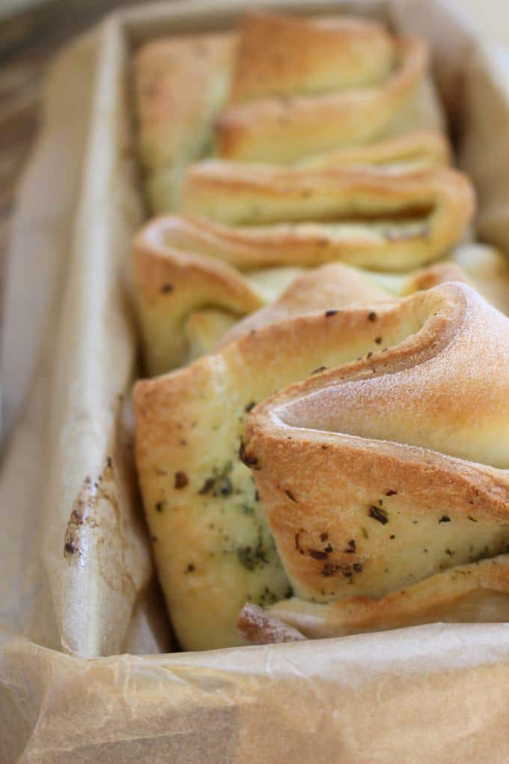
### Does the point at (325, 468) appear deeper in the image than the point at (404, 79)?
No.

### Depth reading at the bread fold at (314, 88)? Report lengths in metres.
0.449

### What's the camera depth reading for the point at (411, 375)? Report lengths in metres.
0.289

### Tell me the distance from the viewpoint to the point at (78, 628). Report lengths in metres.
0.289

